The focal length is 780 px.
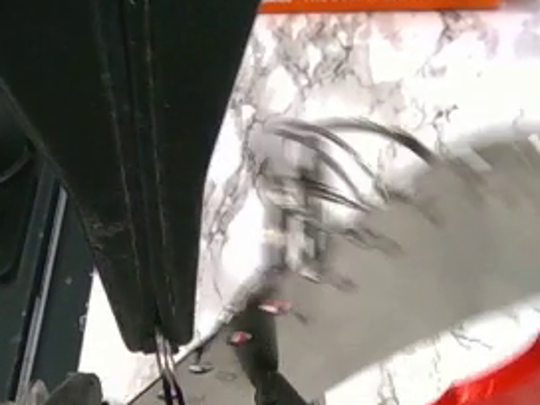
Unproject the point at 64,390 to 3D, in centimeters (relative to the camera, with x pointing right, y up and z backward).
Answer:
(-3.5, -3.2, -12.7)

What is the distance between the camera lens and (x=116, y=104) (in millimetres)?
95

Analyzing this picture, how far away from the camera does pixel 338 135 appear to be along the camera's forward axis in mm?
490

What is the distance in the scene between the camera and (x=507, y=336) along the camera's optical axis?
393mm

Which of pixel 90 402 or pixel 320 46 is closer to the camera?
pixel 90 402

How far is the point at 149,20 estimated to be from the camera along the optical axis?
0.289 ft

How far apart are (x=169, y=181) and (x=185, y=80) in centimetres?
1.6

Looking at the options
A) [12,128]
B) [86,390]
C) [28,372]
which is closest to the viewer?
[86,390]

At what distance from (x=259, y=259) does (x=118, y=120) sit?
35.4cm

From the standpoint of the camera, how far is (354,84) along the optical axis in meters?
0.53

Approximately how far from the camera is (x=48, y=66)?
0.09 meters

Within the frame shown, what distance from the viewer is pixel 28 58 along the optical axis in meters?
0.09

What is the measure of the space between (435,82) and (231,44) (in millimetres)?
441

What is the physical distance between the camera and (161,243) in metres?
0.12

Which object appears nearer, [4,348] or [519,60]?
[4,348]

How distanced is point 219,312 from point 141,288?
1.024 feet

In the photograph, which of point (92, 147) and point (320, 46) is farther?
point (320, 46)

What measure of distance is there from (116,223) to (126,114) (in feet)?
0.06

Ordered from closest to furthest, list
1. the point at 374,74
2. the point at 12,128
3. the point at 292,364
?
the point at 292,364 < the point at 12,128 < the point at 374,74

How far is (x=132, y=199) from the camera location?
107mm

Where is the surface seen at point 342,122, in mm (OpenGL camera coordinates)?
(43, 48, -492)

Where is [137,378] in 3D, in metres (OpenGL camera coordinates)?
(-0.071, -0.095, -0.411)

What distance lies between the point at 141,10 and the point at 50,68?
12mm
